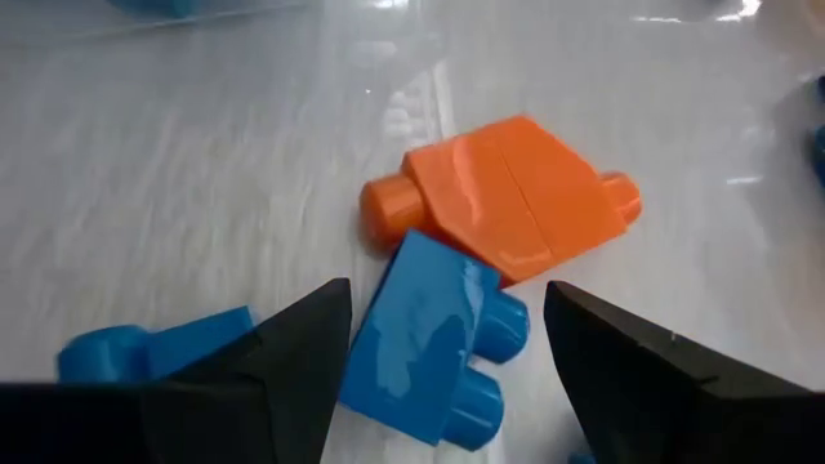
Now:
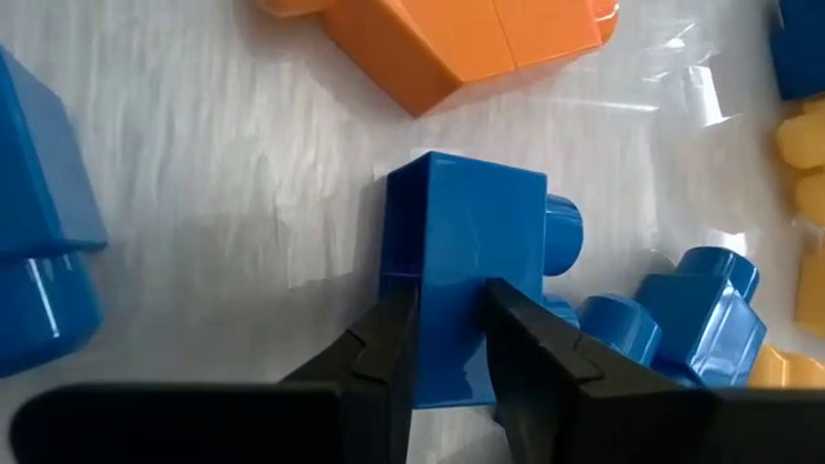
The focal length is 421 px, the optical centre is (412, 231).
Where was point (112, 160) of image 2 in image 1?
hidden
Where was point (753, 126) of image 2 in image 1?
[812, 249]
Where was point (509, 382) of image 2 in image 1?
on the gripper
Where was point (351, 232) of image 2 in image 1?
hidden
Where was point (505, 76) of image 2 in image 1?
[549, 266]
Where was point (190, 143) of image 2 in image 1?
hidden
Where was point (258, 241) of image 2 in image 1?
hidden
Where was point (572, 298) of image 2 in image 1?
hidden
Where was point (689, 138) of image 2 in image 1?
[739, 271]
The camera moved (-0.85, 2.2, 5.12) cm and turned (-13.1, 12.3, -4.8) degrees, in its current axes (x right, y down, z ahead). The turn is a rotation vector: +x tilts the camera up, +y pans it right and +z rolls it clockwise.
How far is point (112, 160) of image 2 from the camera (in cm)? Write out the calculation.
In image 1: hidden, so can't triangulate
Depth ≈ 10.1 cm
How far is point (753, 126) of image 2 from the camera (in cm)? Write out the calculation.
In image 1: (812, 249)
Lens distortion: small
Corrected for the turn = (812, 249) rotated by (13.1, -12.3, 4.8) degrees = (671, 182)
Parallax in x = 671 − 753 = -82 px
Pixels from centre = 671 − 412 = 259 px
Depth = (focal length × move right − pixels from centre × move ahead) / parallax = (421 × (-0.85) − 259 × 5.12) / (-82) = (-357.85 − 1326.08) / (-82) = -1683.93 / (-82) = 20.5 cm
